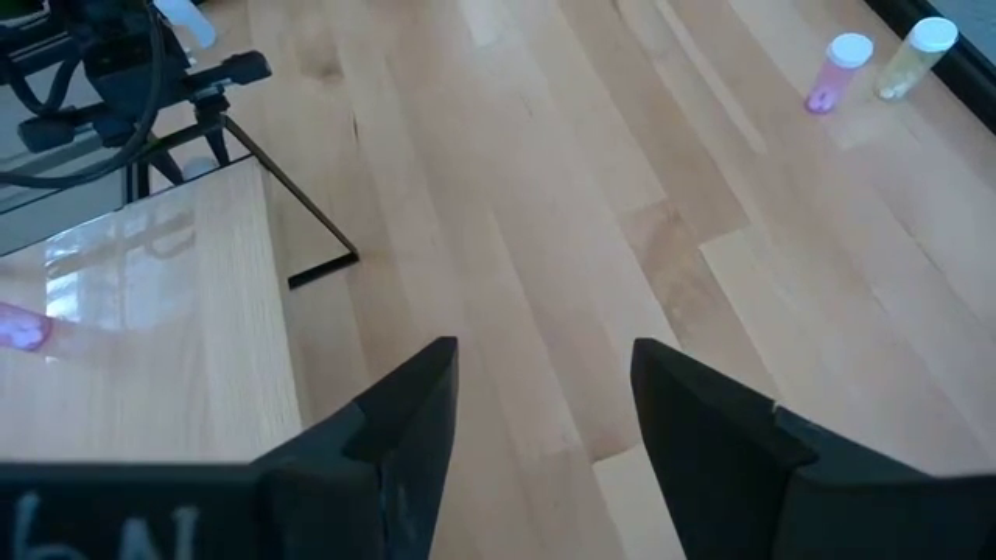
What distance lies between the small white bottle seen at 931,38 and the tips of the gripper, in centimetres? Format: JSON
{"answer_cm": 43.7}
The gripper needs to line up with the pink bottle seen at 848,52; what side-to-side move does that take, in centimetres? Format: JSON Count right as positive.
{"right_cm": 25.1}
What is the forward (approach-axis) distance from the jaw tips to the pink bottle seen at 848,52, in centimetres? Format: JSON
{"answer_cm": 30.5}
